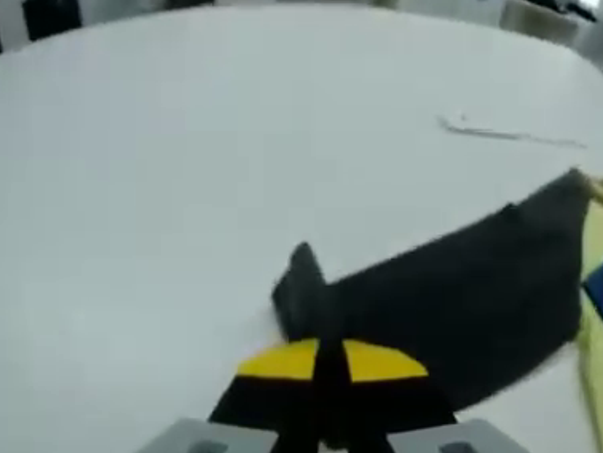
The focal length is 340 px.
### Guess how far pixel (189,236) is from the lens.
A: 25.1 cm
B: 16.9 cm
A: 25.1 cm

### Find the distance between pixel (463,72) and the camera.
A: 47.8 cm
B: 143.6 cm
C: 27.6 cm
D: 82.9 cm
A: 47.8 cm

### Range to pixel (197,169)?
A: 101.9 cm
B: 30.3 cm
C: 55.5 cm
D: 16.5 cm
B: 30.3 cm

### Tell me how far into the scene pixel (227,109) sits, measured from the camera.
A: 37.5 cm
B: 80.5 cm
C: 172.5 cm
A: 37.5 cm

